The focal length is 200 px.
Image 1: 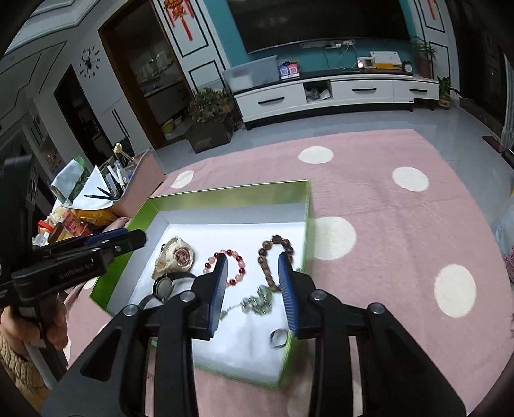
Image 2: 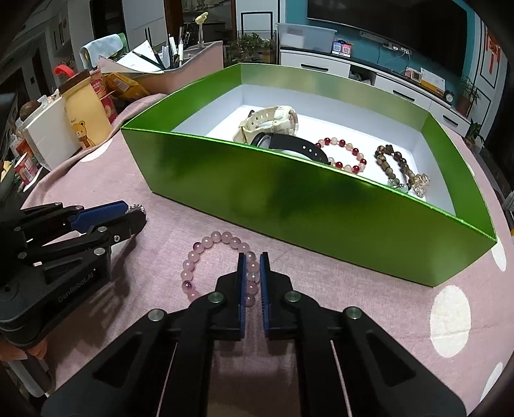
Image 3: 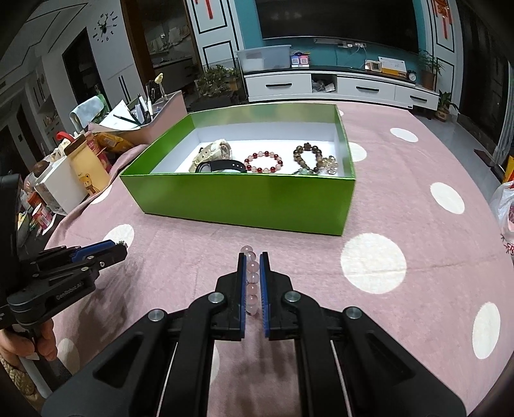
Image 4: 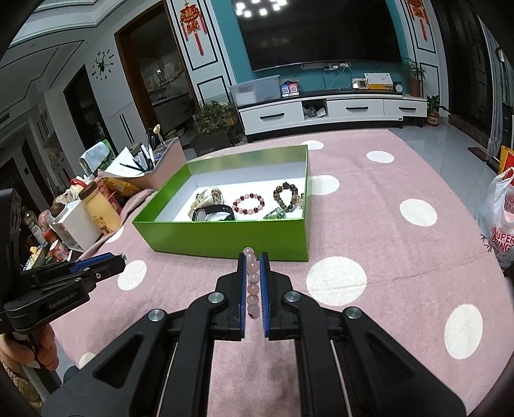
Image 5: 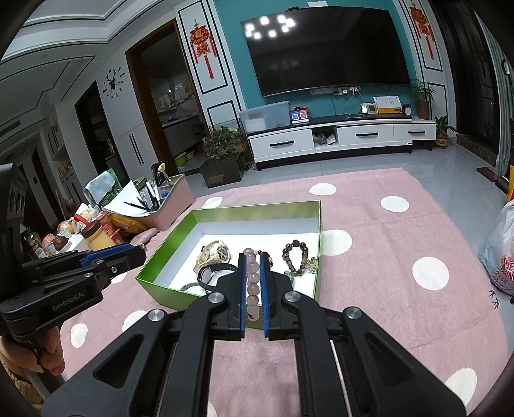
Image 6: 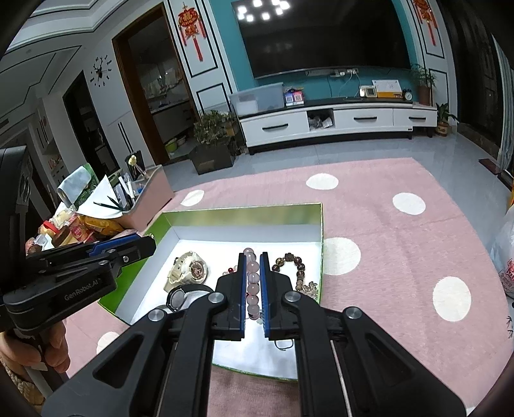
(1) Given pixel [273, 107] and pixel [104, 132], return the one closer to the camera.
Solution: pixel [273, 107]
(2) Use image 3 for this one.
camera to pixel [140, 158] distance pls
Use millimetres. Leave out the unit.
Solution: 249
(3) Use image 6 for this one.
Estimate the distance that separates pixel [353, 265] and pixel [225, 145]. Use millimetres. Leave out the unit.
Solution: 1591
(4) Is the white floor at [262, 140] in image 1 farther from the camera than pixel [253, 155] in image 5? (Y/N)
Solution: N.
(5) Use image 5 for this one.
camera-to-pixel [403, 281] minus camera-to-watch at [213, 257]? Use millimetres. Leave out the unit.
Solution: -118
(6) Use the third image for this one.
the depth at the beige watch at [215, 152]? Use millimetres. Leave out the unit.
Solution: 280
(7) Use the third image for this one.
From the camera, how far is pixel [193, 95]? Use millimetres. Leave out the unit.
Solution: 3067
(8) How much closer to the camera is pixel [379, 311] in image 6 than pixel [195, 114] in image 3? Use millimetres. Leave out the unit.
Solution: 171
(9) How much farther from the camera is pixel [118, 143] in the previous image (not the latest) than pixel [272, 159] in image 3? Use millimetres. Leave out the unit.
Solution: 2146
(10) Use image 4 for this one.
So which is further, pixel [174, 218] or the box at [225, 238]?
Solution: pixel [174, 218]
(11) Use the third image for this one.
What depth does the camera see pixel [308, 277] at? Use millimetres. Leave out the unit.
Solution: 166
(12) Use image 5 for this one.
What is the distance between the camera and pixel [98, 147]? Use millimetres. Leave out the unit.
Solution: 2874
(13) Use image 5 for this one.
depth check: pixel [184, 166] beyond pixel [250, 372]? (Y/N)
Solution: Y.
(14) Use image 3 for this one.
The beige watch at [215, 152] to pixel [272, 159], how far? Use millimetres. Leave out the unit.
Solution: 88
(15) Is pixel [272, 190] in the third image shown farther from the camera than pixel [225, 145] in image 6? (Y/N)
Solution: N.
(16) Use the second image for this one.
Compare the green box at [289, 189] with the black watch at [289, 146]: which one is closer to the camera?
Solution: green box
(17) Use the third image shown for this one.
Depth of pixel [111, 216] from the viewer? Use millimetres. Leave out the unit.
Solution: 280
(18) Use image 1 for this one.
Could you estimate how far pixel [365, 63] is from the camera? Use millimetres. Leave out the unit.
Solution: 1240
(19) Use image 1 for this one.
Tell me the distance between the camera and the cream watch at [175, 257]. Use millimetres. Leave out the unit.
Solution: 248
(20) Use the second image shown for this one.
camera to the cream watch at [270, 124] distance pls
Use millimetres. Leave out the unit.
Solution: 182
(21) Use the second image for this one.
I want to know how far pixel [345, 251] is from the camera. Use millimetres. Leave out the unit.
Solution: 116
